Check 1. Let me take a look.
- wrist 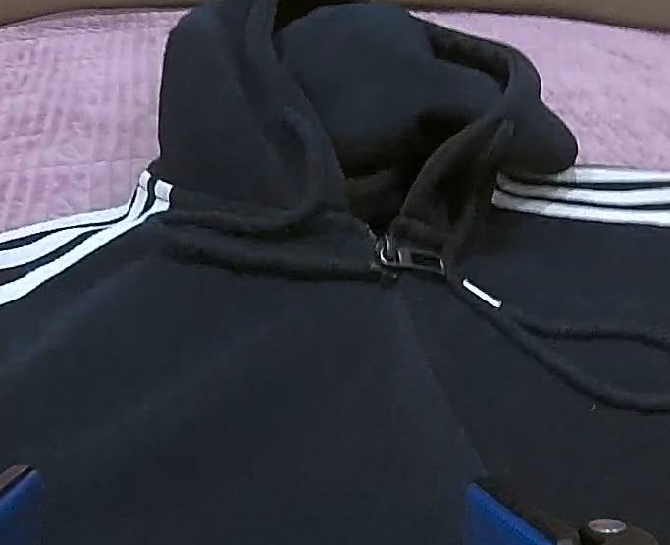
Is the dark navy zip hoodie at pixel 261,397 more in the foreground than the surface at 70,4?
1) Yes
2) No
1) Yes

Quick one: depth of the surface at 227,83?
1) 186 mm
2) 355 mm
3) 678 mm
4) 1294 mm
2) 355 mm

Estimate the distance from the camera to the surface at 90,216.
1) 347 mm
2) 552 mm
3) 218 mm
1) 347 mm

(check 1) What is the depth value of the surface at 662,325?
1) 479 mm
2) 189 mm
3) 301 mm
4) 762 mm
3) 301 mm

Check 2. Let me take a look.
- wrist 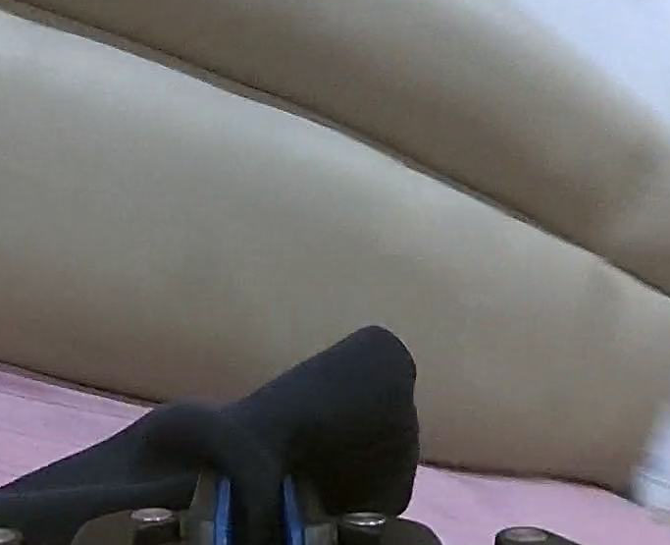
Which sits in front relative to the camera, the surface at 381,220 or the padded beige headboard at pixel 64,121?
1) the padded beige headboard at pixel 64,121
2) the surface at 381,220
1) the padded beige headboard at pixel 64,121

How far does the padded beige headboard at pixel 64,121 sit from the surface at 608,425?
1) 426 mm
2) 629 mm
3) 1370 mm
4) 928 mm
4) 928 mm

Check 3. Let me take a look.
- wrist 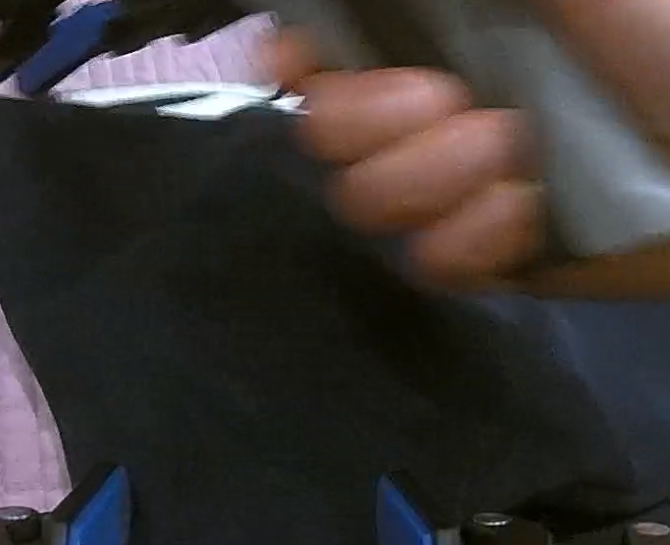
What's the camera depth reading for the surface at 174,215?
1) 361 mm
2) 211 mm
2) 211 mm

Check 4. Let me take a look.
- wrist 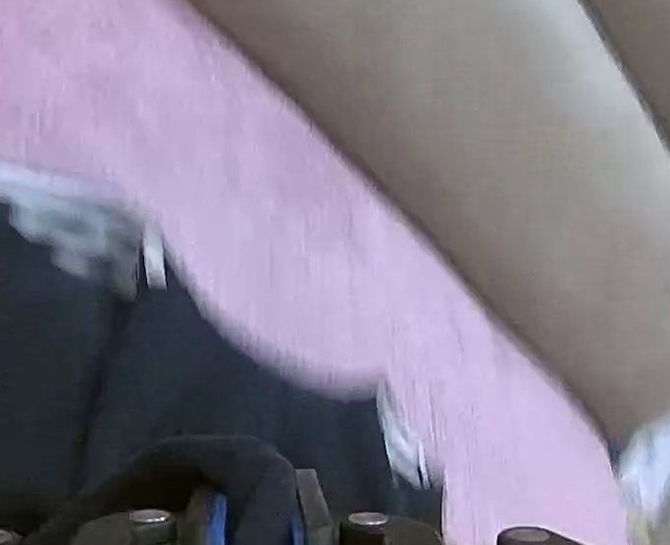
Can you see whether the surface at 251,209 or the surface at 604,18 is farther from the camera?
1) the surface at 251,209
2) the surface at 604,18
2) the surface at 604,18

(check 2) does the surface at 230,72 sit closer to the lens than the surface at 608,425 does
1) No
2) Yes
2) Yes

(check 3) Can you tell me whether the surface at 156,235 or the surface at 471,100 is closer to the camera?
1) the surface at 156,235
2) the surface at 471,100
2) the surface at 471,100

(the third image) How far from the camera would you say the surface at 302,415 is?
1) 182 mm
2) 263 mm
1) 182 mm

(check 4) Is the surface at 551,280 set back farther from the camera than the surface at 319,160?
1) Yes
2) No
1) Yes

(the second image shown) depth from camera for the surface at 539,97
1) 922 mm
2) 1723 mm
1) 922 mm

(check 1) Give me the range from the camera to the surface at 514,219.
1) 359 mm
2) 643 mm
1) 359 mm

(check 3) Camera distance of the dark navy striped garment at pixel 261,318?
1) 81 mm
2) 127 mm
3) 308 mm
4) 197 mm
4) 197 mm

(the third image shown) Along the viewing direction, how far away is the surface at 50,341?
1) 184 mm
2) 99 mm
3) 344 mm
1) 184 mm

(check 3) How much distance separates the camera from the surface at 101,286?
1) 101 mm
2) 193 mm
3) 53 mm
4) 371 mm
2) 193 mm

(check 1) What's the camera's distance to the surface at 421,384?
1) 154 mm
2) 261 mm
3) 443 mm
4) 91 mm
2) 261 mm

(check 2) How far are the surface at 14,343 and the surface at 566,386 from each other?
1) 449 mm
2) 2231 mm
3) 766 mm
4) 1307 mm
3) 766 mm

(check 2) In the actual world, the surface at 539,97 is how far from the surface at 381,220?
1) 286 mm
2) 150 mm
1) 286 mm

